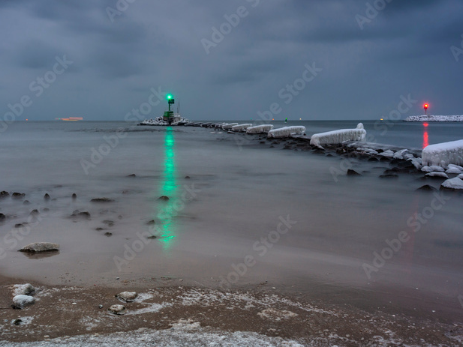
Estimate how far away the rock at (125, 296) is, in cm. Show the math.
Opposite edges: (115, 295), (136, 297)
Actual span ~ 16.9 cm
Span in pixels = sqrt((136 - 115)**2 + (297 - 295)**2) = 21 px
Focal length ~ 370 px
Depth = focal length * actual span / span in pixels = 370 * 16.9 / 21 = 297.8 cm
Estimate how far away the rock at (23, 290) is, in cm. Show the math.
Opposite edges: (12, 289), (35, 289)
Actual span ~ 19.3 cm
Span in pixels = 35 - 12 = 23 px
Depth = focal length * actual span / span in pixels = 370 * 19.3 / 23 = 310.5 cm
